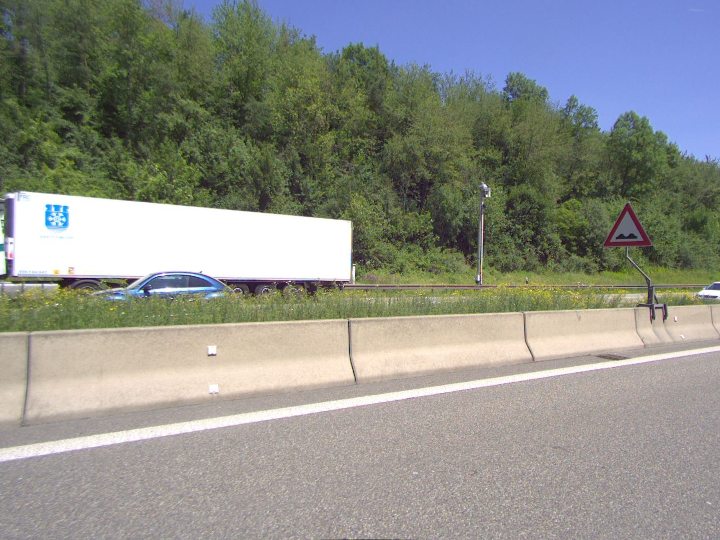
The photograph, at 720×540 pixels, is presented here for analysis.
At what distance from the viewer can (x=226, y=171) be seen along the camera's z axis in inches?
1407

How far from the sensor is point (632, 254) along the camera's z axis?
2209 inches

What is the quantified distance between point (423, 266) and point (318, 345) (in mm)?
33721

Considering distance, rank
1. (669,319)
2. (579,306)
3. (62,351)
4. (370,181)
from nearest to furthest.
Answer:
(62,351), (579,306), (669,319), (370,181)

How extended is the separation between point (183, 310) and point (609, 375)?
6.17 metres

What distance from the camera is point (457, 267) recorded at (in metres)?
41.8

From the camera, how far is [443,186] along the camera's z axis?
142 feet

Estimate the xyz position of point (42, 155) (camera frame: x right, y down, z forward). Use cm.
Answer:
(-2101, -728, 2990)

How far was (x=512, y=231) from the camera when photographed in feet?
160

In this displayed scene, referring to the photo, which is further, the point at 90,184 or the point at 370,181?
the point at 370,181

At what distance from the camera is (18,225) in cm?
1605

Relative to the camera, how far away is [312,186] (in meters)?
38.9

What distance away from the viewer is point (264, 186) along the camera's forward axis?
34.4 metres

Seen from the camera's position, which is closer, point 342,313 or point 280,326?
point 280,326

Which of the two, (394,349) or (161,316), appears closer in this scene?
(161,316)

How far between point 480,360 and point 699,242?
78.0m

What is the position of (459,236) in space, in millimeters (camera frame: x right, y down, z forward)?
(10784, -3495, 47859)

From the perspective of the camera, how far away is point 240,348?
533cm

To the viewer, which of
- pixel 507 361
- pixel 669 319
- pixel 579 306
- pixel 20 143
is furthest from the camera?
pixel 20 143

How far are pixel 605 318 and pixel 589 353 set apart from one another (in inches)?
47.3

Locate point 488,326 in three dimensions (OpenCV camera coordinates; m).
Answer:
(2.16, 0.92, 7.36)

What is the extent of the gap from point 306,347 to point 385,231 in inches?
1382

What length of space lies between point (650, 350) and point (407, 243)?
3282 cm
